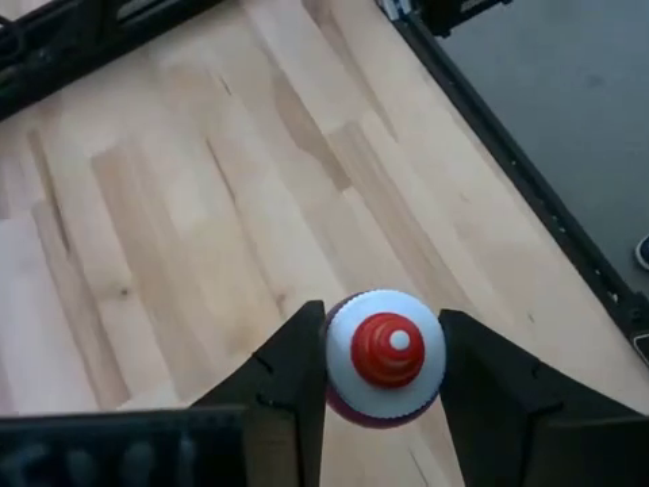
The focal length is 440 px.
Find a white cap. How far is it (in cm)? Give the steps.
Location: (353, 378)
Endpoints: (386, 290), (386, 418)
Size in pixels = 418 - 290 = 128 px
Physical size ≈ 2.9 cm
Distance = focal length * physical size / size in pixels = 440 * 2.9 / 128 = 10.0 cm
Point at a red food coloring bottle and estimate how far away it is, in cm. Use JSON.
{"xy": [383, 364], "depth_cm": 9.4}
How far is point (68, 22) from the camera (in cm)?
36.5
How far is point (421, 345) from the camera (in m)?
0.10
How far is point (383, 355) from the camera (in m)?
0.09
